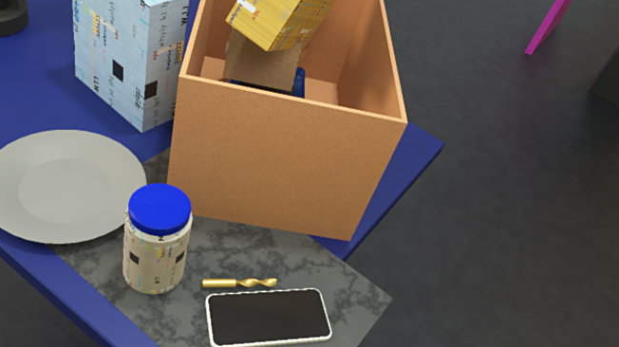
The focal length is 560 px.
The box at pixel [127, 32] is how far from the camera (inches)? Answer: Depth: 29.6 in.
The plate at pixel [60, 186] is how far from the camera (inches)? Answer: Depth: 28.7 in.
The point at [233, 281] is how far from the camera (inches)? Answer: Depth: 27.0 in.
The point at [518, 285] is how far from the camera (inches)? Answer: Depth: 68.7 in.
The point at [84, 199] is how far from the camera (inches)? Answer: Depth: 28.4 in.
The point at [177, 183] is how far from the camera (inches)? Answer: Depth: 28.1 in.
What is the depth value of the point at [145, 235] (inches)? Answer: 22.9 in or so.
